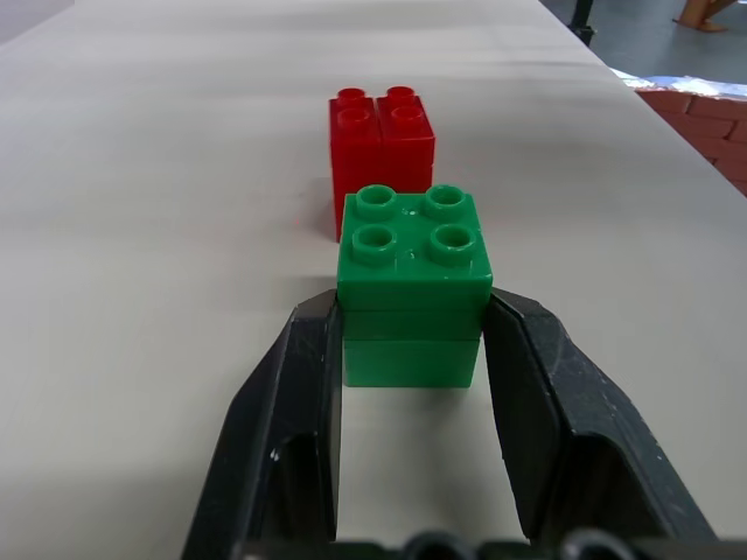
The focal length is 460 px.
Check whether the width of the green cube at (x=412, y=273) is under 2 cm.
Answer:
No.
Guess the length of the green cube at (x=412, y=273). Reply in plain English.
Answer:
Approximately 4.9 cm.
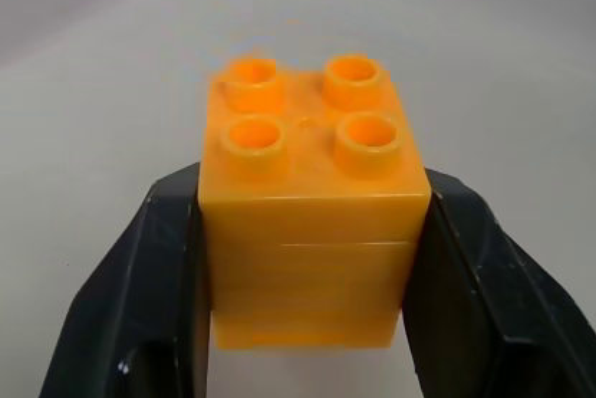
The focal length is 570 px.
Check whether the width of the studded cube at (x=313, y=197) is under 2 cm.
Answer:
No.
Guess the length of the studded cube at (x=313, y=197). Reply in plain English.
Answer:
Approximately 4.5 cm.
